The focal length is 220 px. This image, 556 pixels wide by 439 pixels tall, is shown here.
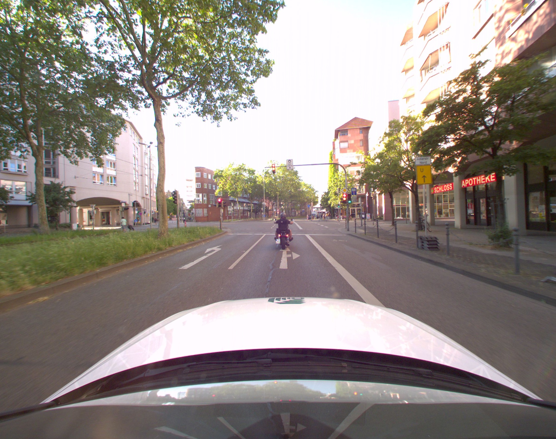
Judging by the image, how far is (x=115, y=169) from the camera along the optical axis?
137 ft

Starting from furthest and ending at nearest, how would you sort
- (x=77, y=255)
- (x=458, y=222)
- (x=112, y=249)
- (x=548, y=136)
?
(x=458, y=222)
(x=548, y=136)
(x=112, y=249)
(x=77, y=255)

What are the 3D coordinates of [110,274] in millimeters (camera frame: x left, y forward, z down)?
(4406, 6023, 1416)

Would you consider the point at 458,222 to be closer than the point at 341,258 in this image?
No

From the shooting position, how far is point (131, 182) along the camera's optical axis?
4567cm

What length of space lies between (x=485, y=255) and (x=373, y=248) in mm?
3626

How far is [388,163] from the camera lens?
560 inches

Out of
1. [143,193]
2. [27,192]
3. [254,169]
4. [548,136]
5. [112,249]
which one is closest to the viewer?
[112,249]

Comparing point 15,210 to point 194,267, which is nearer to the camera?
point 194,267

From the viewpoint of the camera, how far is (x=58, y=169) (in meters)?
32.9

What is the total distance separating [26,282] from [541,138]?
62.1ft

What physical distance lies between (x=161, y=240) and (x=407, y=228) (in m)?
16.9

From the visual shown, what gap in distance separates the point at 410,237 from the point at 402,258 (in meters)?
5.20

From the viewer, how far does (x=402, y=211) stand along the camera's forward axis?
49971mm

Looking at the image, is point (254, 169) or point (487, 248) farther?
point (254, 169)

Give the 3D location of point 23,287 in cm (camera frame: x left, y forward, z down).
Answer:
(487, 442, 128)

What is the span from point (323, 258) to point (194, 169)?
7213 cm

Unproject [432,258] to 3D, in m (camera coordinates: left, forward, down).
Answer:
(-4.68, 6.67, 1.18)

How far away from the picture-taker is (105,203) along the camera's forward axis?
146 feet

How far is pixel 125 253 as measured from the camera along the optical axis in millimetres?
7557

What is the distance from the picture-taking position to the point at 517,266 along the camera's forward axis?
17.6ft

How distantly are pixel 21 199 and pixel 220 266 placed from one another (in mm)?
38333

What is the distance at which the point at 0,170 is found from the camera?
27146 millimetres
